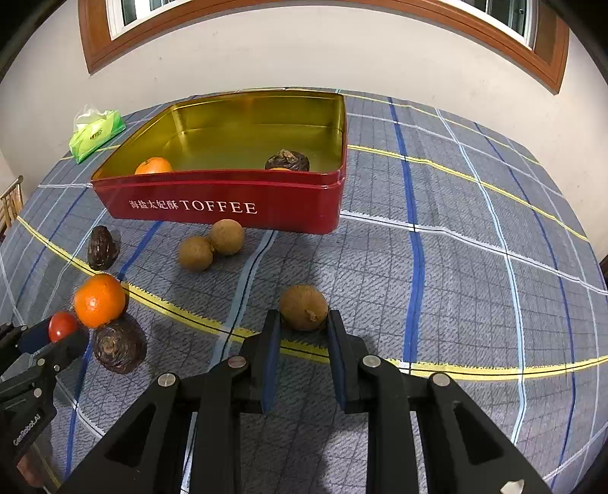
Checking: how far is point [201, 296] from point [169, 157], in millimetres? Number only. 208
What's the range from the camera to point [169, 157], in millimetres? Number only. 239
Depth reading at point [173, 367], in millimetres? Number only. 112
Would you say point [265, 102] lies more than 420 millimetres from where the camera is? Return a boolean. False
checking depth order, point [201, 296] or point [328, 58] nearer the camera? point [201, 296]
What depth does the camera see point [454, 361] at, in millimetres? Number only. 111
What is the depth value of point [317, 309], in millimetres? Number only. 115
